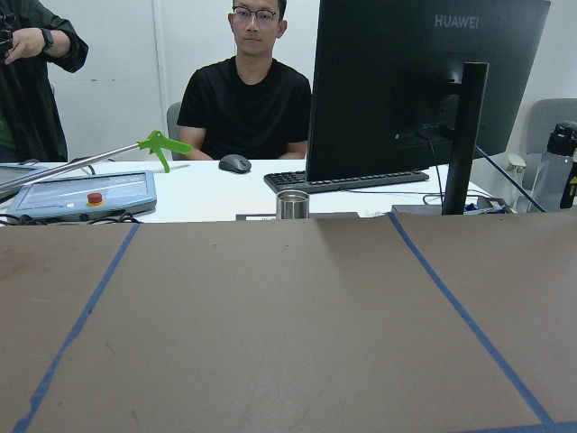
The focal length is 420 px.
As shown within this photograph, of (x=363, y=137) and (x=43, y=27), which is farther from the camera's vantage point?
(x=43, y=27)

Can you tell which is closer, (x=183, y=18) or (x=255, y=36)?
(x=255, y=36)

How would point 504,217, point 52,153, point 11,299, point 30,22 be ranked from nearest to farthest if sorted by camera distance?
point 11,299 < point 504,217 < point 30,22 < point 52,153

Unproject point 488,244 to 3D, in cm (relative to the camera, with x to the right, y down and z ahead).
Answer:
(28.4, 4.3, 59.6)

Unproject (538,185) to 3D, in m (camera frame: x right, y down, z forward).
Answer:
(0.463, -0.055, 0.774)

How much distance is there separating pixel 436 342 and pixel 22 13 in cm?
169.3

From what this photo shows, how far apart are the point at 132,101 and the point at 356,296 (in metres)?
2.269

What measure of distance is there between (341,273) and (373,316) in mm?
88

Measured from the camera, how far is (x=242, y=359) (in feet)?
1.243

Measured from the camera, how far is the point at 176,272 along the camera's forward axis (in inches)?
20.21

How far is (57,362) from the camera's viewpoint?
14.64 inches

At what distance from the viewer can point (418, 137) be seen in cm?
78.6

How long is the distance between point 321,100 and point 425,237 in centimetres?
26.8

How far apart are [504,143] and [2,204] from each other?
1150 millimetres

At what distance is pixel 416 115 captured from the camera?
2.490 feet

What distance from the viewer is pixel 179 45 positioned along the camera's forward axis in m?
2.316

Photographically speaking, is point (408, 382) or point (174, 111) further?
point (174, 111)

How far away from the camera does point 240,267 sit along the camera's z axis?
0.527m

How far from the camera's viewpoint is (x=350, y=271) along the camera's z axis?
0.523 m

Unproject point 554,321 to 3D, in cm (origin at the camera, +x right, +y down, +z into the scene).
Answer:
(27.7, 11.2, 43.5)

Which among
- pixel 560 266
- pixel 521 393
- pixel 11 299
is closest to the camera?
pixel 521 393

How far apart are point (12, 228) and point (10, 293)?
0.191m

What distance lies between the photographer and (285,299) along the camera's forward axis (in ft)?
1.527
